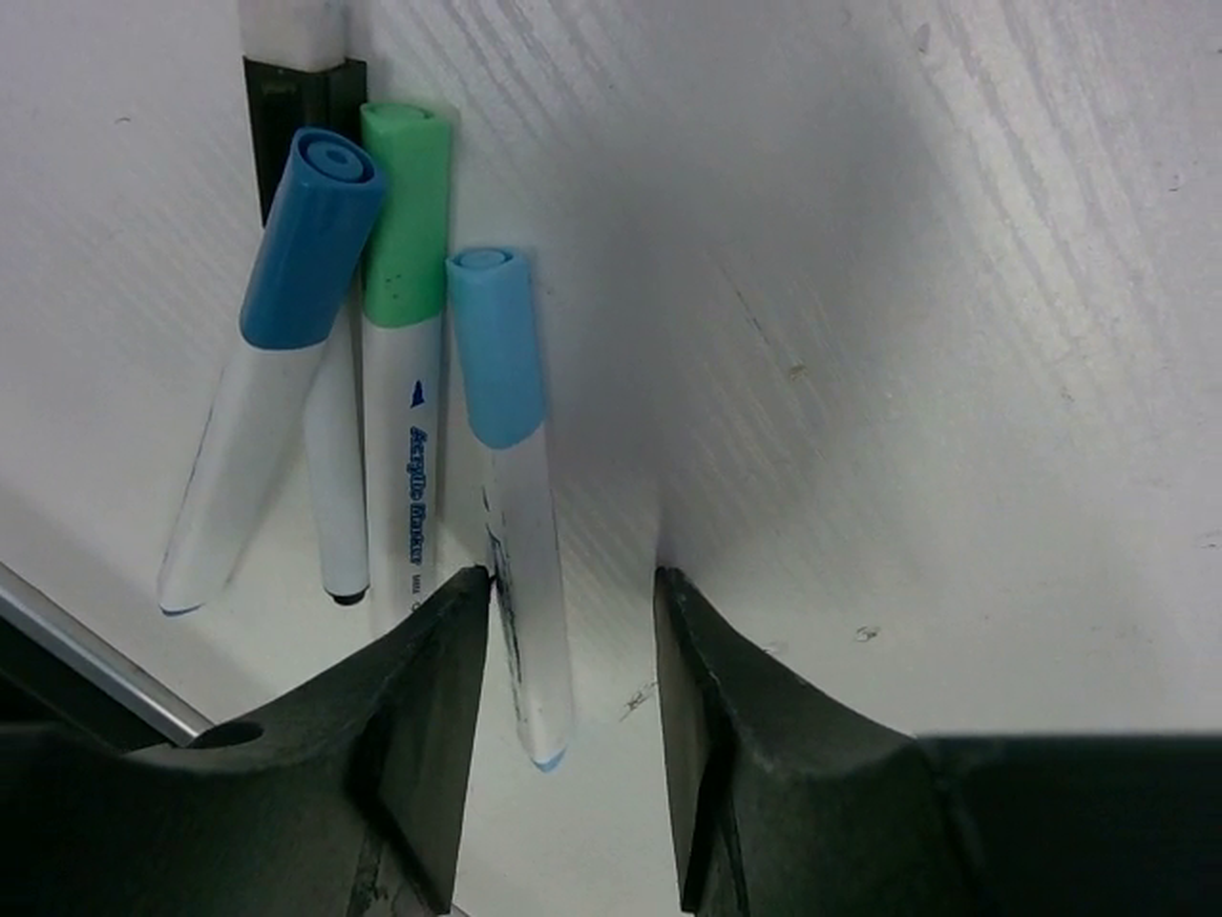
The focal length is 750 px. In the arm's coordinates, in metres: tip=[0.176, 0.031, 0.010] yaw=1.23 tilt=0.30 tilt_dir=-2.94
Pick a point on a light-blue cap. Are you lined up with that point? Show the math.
Light-blue cap: at (489, 277)
Spot straight below the gripper: (585, 575)
Gap right in the image ≈ -0.011 m
Gap up in the image ≈ 0.065 m
Image right, in the arm's axes = (cos(yaw), sin(yaw)) = (cos(1.23), sin(1.23)) = (0.334, 0.942)
Image up, in the arm's axes = (-sin(yaw), cos(yaw)) = (-0.942, 0.334)
Move = gap right × image right + gap up × image up = -0.011 × (0.334, 0.942) + 0.065 × (-0.942, 0.334) = (-0.065, 0.011) m
Target = tip + move = (0.176, 0.031) + (-0.065, 0.011) = (0.111, 0.042) m
Length of the move = √((-0.065)² + 0.011²) = 0.066 m
Lined up (within 0.02 m)? 0.066 ≥ 0.02, so no
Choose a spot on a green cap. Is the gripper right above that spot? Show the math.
Green cap: at (405, 138)
Spot straight below the gripper: (585, 575)
Gap right in the image ≈ -0.021 m
Gap up in the image ≈ 0.084 m
Image right, in the arm's axes = (cos(yaw), sin(yaw)) = (cos(1.23), sin(1.23)) = (0.334, 0.942)
Image up, in the arm's axes = (-sin(yaw), cos(yaw)) = (-0.942, 0.334)
Move = gap right × image right + gap up × image up = -0.021 × (0.334, 0.942) + 0.084 × (-0.942, 0.334) = (-0.086, 0.008) m
Target = tip + move = (0.176, 0.031) + (-0.086, 0.008) = (0.090, 0.039) m
Length of the move = √((-0.086)² + 0.008²) = 0.086 m
Lined up (within 0.02 m)? 0.086 ≥ 0.02, so no
